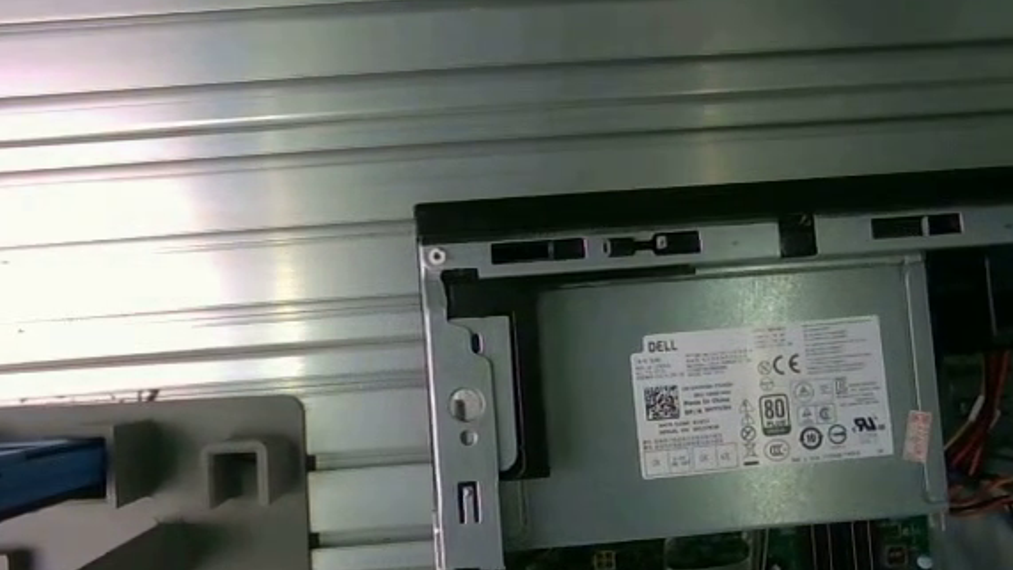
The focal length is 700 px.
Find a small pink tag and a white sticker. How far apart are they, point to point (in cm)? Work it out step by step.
Small pink tag: pixel (918, 427), depth ≈ 21.0 cm
White sticker: pixel (761, 398), depth ≈ 20.9 cm
Difference in the image plane ≈ 4.9 cm
Depth difference = 21.0 − 20.9 = 0.1 cm
Total distance = √(difference in the image plane² + depth difference²) = √(4.9² + 0.1²) = 4.9 cm
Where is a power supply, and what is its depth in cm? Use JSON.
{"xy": [589, 476], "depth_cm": 20.7}
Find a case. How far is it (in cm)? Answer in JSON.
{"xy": [442, 430], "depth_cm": 19.2}
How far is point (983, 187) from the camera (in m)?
0.204
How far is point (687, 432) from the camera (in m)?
0.208
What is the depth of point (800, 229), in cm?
20.2
